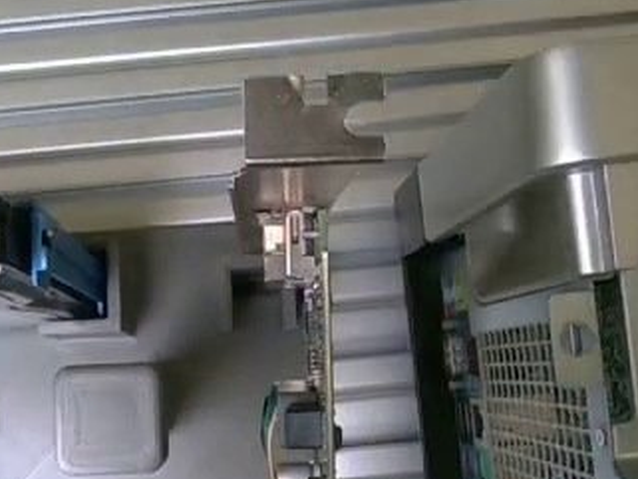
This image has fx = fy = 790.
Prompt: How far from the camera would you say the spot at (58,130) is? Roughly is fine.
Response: Roughly 36 centimetres from the viewpoint.

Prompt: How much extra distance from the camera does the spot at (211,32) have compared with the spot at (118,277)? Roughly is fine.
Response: The spot at (211,32) is 7 centimetres farther back.

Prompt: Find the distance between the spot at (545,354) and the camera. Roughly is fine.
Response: Its depth is about 24 centimetres.

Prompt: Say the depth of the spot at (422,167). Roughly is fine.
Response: 30 centimetres from the camera.

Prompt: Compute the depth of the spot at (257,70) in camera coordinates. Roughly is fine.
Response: It's about 37 centimetres away.

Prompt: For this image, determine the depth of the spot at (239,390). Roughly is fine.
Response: Close to 34 centimetres.

